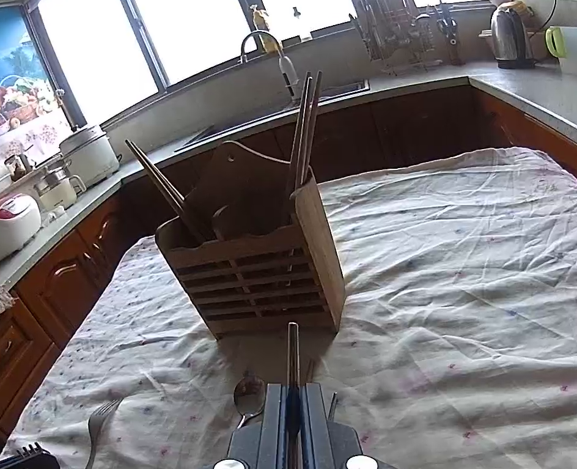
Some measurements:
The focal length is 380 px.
front-most of the fork at pixel <96, 424>, the spot at pixel <220, 14>: The fork at pixel <96, 424>.
depth at the spot at pixel <397, 167>: 1.2 m.
camera depth of the spot at pixel <232, 204>: 0.3 m.
camera-nearest of the spot at pixel <112, 197> and the spot at pixel <226, 375>: The spot at pixel <226, 375>.
depth of the spot at pixel <274, 77>: 1.7 m.
the spot at pixel <452, 54> depth from viewpoint: 1.3 m.
distance between the spot at pixel <397, 167> and the fork at pixel <96, 424>: 1.2 m.
